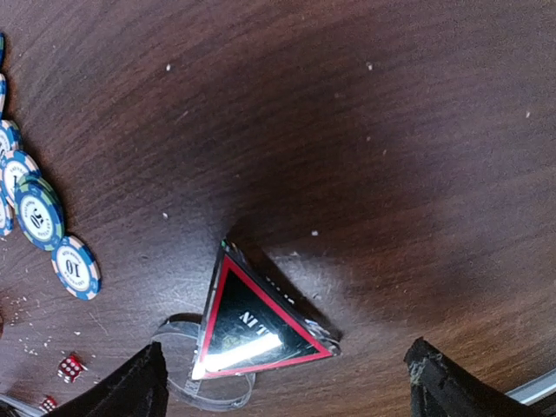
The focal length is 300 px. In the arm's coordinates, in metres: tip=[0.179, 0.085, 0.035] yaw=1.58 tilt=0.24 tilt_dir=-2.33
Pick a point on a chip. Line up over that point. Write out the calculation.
Chip: pixel (74, 262)
Going straight down, the gripper lands at: (293, 337)
Error right in the image ≈ -0.121 m
Error up in the image ≈ 0.016 m
Image right, in the arm's axes = (cos(yaw), sin(yaw)) = (cos(1.58), sin(1.58)) = (-0.009, 1.000)
Image up, in the arm's axes = (-sin(yaw), cos(yaw)) = (-1.000, -0.009)
Move = error right * image right + error up * image up = -0.121 * (-0.009, 1.000) + 0.016 * (-1.000, -0.009) = (-0.015, -0.121) m
New position = tip + move = (0.179, 0.085) + (-0.015, -0.121) = (0.164, -0.036) m
Length of the move = sqrt((-0.015)^2 + (-0.121)^2) = 0.122 m
Lined up already (within 0.02 m)? 0.122 >= 0.02, so no
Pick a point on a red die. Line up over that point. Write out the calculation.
Red die: pixel (70, 367)
Going straight down, the gripper lands at: (293, 337)
Error right in the image ≈ -0.172 m
Error up in the image ≈ -0.079 m
Image right, in the arm's axes = (cos(yaw), sin(yaw)) = (cos(1.58), sin(1.58)) = (-0.009, 1.000)
Image up, in the arm's axes = (-sin(yaw), cos(yaw)) = (-1.000, -0.009)
Move = error right * image right + error up * image up = -0.172 * (-0.009, 1.000) + (-0.079) * (-1.000, -0.009) = (0.081, -0.171) m
New position = tip + move = (0.179, 0.085) + (0.081, -0.171) = (0.260, -0.086) m
Length of the move = sqrt(0.081^2 + (-0.171)^2) = 0.189 m
Lined up already (within 0.02 m)? 0.189 >= 0.02, so no
